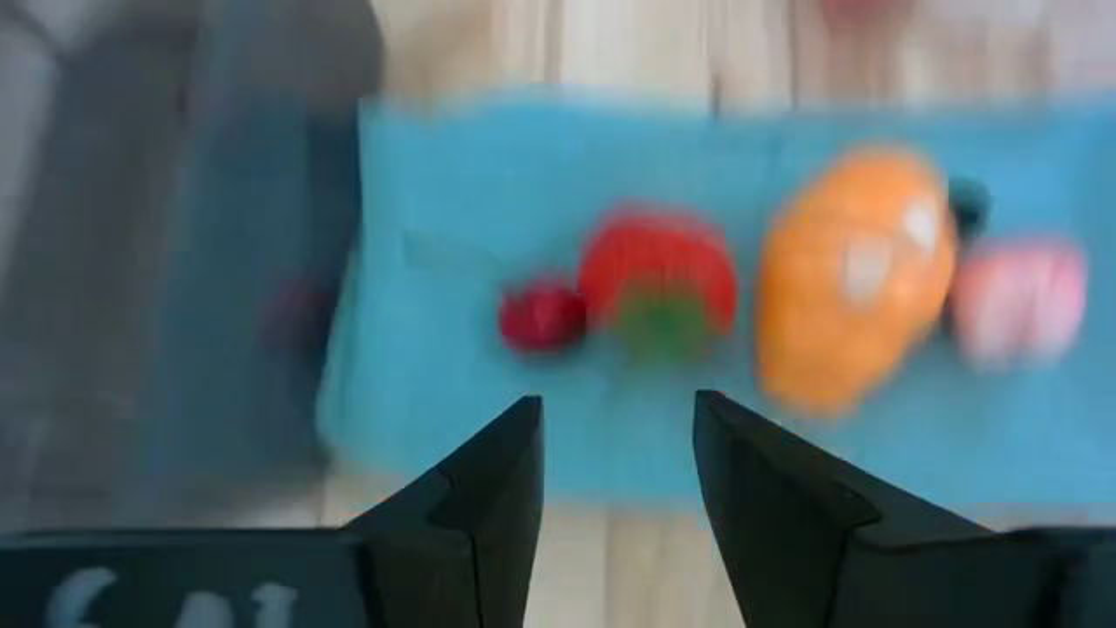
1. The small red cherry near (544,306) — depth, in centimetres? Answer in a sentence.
The distance from the camera to the small red cherry near (544,306) is 14.8 cm.
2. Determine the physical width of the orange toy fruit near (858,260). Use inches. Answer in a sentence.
Measured across, the orange toy fruit near (858,260) comes to 1.7 in.
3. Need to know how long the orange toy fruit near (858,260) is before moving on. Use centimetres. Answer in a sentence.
The true length of the orange toy fruit near (858,260), not its pixel size, is 6.7 cm.
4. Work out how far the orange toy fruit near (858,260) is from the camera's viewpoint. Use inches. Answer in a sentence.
The range from the camera to the orange toy fruit near (858,260) is 5.0 in.
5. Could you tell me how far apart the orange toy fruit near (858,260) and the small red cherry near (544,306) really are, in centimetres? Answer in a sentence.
The orange toy fruit near (858,260) and the small red cherry near (544,306) are 7.6 cm apart.
